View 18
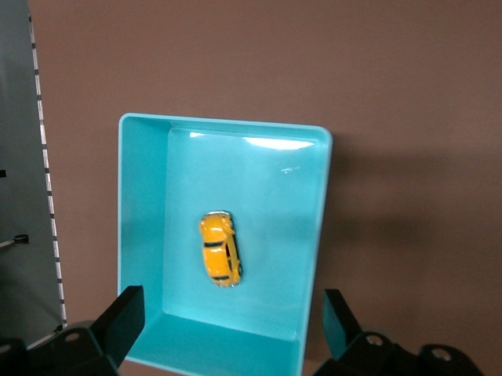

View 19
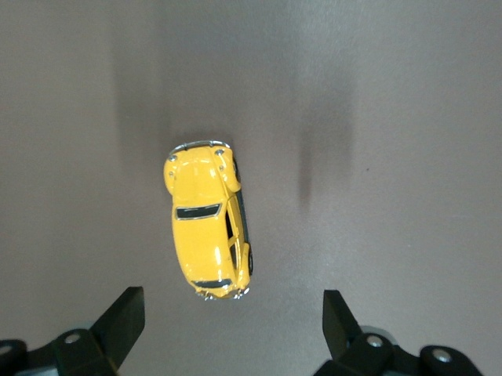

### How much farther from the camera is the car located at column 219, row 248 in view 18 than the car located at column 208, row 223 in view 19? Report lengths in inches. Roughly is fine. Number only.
9

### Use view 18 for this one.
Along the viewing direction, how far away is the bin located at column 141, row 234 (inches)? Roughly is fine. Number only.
17

